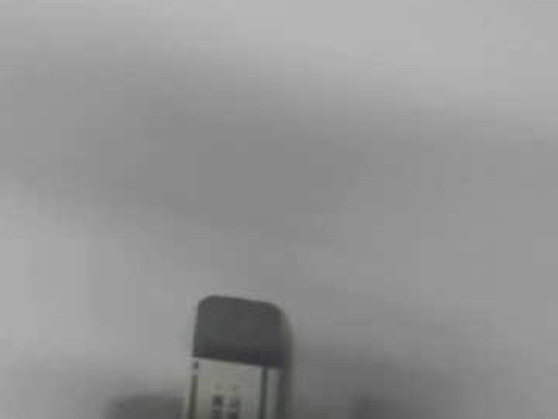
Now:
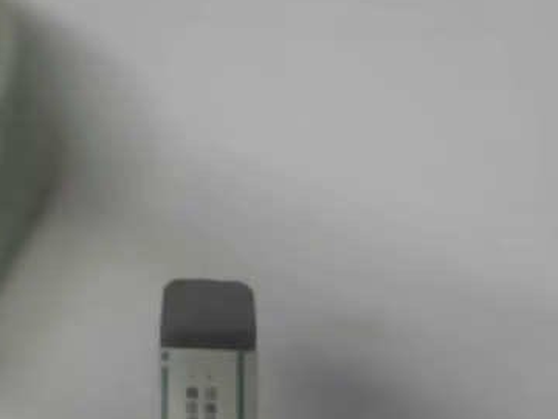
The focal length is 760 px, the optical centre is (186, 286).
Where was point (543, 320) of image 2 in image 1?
[72, 353]
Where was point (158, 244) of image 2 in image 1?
out of view
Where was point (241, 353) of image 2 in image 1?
moved
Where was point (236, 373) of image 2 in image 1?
moved
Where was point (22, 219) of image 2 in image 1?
out of view
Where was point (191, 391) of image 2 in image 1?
moved
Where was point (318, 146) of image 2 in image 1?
out of view
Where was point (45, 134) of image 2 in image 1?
out of view
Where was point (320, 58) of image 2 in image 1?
out of view
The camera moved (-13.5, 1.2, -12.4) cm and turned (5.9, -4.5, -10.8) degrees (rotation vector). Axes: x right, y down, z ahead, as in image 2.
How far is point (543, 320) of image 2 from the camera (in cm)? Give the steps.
In image 1: (72, 353)
Lens distortion: small
Without the rotation = (72, 353) rotated by (-5.9, 4.5, 10.8) degrees = (113, 414)
Disparity in x = 113 − 543 = -430 px
Pixels from centre = 113 − 186 = -73 px
Depth = (focal length × move right − pixels from centre × move ahead) ÷ disparity = (760 × (-13.5) − (-73) × (-12.4)) ÷ (-430) = (-10260 − 905.2) ÷ (-430) = -11165.2 ÷ (-430) = 26.0 cm
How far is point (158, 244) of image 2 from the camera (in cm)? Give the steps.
In image 1: out of view, so can't triangulate
Depth by eye ≈ 27.2 cm
